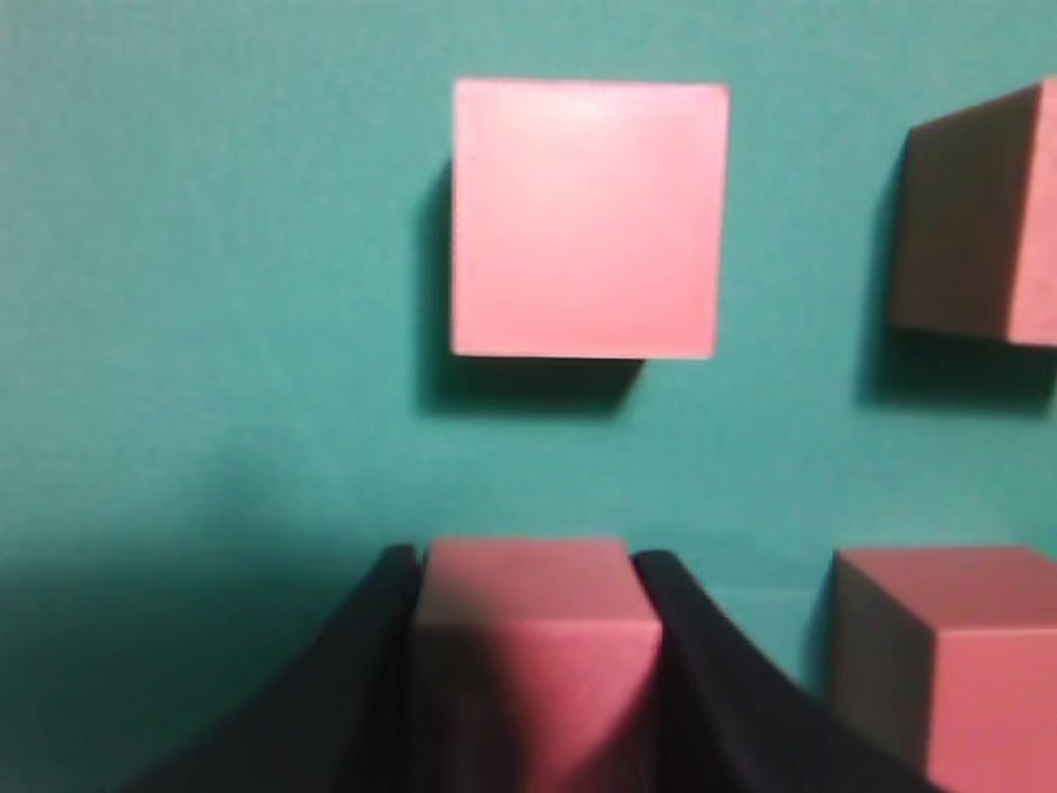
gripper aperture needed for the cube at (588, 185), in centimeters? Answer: 3.0cm
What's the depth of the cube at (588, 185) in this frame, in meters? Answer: 0.091m
